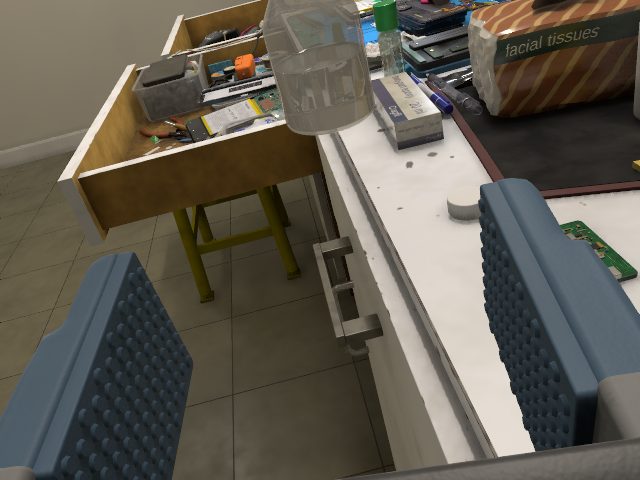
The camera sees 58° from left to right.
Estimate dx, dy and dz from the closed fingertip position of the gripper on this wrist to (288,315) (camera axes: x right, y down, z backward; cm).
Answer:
(-8.7, 19.8, -145.4)

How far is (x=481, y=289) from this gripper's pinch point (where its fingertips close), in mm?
223

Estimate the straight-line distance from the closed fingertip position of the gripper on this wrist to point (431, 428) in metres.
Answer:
0.20

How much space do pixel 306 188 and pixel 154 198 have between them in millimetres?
1481

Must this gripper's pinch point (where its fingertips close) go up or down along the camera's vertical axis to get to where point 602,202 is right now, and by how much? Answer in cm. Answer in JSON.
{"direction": "up", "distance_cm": 3.4}

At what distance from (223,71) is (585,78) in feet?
2.67

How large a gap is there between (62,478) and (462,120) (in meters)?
0.50

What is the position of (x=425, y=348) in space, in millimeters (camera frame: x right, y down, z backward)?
(61, 63, -334)

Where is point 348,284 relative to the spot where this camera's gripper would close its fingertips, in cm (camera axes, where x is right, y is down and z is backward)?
(3.8, 4.9, -63.3)

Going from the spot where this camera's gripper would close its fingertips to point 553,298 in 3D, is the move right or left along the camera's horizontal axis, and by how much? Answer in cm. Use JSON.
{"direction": "right", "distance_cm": 3.6}

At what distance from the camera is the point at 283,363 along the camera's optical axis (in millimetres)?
1430

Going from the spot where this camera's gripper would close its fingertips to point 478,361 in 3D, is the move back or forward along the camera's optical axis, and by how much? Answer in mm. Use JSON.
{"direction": "forward", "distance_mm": 156}

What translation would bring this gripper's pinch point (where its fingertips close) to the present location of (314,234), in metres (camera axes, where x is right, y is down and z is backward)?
(-0.018, -0.028, -1.786)

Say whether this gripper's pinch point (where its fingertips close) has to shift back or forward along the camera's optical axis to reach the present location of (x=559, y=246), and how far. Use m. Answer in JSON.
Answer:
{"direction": "back", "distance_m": 0.035}

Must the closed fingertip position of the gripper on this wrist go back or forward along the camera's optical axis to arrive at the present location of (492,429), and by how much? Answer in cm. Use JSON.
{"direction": "forward", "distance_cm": 12.2}

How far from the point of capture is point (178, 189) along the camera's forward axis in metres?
0.75

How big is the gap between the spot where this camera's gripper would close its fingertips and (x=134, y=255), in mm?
41

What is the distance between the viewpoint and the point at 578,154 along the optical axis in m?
0.43

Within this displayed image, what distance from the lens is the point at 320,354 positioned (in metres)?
1.43

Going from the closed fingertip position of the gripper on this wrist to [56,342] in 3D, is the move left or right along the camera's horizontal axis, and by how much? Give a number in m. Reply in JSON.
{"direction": "left", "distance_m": 0.048}
